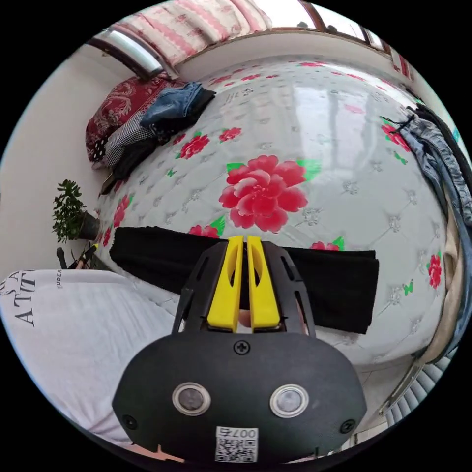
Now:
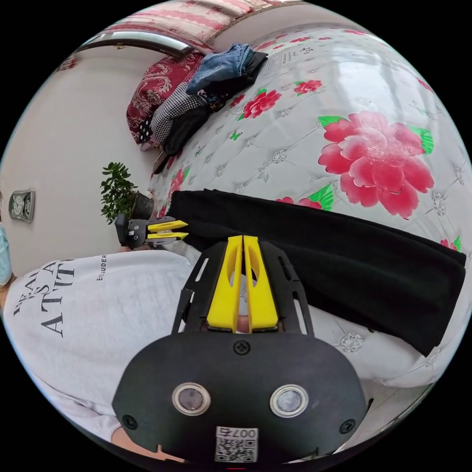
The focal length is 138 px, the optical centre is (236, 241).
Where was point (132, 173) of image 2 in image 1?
[82, 193]
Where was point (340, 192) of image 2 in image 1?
[229, 221]
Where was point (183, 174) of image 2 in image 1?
[128, 200]
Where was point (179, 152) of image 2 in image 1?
[126, 177]
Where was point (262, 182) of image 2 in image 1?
[183, 213]
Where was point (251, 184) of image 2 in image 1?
[176, 215]
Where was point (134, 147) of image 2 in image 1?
[87, 164]
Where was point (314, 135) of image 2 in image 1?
[220, 179]
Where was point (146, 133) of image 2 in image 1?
[99, 153]
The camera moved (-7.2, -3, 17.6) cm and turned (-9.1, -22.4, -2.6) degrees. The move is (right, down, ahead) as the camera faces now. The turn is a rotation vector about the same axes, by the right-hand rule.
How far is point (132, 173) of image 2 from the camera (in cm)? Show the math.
Match in image 1: (82, 193)
Lens distortion: too large to triangulate
Estimated depth ≈ 150.8 cm
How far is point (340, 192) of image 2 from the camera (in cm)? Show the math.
Match in image 1: (229, 221)
Lens distortion: too large to triangulate
Estimated depth ≈ 24.1 cm
